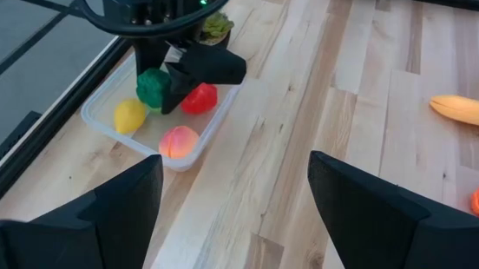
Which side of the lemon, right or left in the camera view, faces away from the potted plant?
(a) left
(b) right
(a) left
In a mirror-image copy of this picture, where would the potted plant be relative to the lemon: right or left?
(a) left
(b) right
(a) left
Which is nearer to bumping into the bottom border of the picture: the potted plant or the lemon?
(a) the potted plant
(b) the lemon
(b) the lemon
